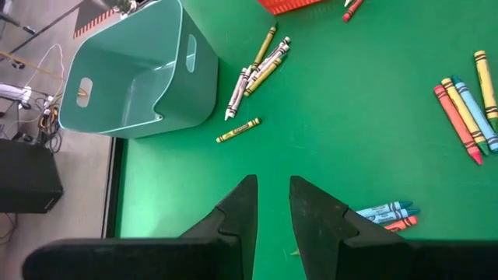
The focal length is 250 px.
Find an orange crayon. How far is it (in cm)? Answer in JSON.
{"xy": [454, 116], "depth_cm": 26.4}
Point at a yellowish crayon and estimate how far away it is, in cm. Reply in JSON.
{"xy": [257, 120], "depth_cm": 37.9}
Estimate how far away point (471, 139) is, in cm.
25.1
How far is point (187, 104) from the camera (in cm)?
36.9
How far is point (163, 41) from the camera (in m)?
0.468
